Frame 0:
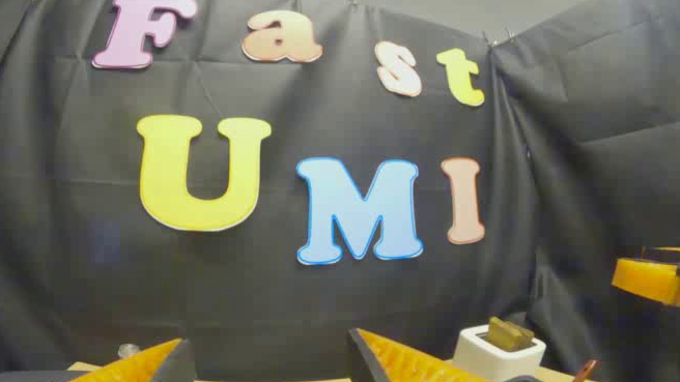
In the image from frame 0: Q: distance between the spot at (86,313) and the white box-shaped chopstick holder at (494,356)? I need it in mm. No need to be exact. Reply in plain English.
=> Around 1023mm, point to point.
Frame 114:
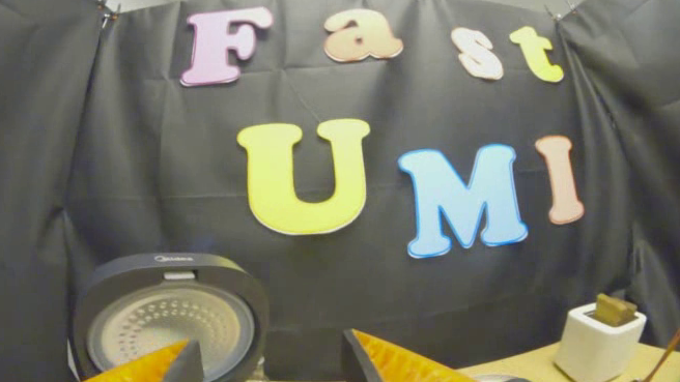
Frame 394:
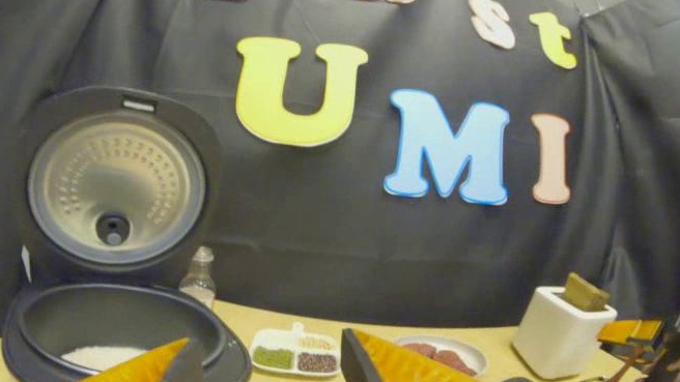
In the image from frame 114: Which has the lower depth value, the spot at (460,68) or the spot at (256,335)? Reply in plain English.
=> The spot at (256,335), by the look of it.
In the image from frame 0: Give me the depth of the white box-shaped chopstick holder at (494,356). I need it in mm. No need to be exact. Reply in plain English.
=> 602mm or so.
